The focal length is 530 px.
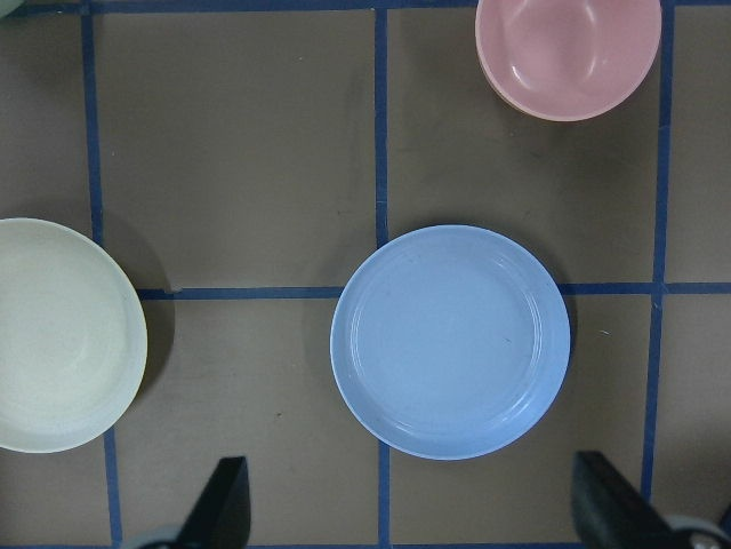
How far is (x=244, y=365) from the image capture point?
1.537ft

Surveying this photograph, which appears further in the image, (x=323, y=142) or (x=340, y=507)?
(x=340, y=507)

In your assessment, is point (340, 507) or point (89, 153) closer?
point (89, 153)

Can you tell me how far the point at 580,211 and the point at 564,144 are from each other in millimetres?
58

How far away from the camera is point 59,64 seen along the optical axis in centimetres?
44.2

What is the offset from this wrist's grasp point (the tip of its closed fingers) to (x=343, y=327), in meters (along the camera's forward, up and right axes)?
(0.294, 0.011, -0.036)

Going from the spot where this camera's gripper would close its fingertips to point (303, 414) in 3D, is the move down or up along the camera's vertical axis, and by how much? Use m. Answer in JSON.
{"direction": "down", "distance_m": 0.069}

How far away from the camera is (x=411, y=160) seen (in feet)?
1.479

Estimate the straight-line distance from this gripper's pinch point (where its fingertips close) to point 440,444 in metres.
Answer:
0.322

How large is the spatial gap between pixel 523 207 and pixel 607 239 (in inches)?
3.08

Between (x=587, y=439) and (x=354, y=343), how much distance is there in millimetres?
228

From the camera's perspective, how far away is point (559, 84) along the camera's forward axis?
17.07 inches

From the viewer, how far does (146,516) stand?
0.483m

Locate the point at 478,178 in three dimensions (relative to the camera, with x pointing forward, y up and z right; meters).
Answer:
(0.453, 0.079, 0.090)

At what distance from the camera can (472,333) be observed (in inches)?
18.22

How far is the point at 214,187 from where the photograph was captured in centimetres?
45.3

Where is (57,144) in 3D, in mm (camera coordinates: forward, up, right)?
(449, 108, -269)

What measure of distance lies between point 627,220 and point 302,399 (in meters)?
0.325

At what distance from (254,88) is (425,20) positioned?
0.154 meters

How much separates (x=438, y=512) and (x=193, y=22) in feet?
1.571

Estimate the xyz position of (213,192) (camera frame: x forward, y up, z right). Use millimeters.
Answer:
(453, 67, -137)

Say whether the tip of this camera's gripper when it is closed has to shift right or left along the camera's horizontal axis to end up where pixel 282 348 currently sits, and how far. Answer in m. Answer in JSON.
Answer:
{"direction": "left", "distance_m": 0.090}

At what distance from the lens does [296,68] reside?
0.443 metres

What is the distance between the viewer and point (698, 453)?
47.7cm
